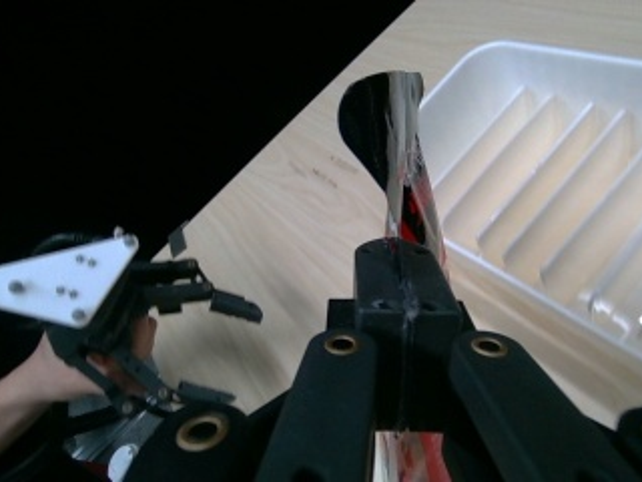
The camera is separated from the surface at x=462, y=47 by 48 centimetres.
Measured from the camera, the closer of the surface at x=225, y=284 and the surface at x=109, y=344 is the surface at x=109, y=344.
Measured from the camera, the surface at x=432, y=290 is 8 centimetres away.
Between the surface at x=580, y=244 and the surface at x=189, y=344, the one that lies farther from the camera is the surface at x=189, y=344.
